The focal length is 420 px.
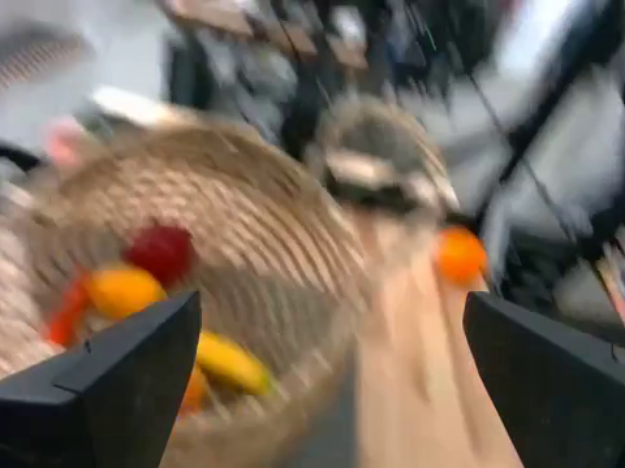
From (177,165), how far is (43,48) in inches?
129.91

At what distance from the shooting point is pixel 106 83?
2797mm

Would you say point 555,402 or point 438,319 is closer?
point 555,402

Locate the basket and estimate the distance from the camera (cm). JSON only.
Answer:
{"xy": [197, 260], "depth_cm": 53.2}

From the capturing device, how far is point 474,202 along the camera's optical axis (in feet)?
2.574

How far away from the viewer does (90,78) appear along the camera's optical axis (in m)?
2.802

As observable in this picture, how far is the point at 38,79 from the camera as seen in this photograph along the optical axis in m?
2.595

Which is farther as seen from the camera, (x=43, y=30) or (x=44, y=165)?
(x=43, y=30)

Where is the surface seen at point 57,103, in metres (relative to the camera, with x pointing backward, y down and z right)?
(-2.459, -0.777, -1.513)

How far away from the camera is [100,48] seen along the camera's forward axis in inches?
125.58

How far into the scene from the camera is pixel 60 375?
0.061m

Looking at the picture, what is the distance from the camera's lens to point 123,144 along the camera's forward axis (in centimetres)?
34.9

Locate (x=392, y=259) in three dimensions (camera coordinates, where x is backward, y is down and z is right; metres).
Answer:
(-0.702, 0.042, 0.132)

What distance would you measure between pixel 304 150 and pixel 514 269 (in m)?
0.474

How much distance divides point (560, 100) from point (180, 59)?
1.679 meters

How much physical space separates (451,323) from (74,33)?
364.8cm

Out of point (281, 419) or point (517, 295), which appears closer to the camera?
point (281, 419)

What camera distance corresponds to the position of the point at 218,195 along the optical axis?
487mm
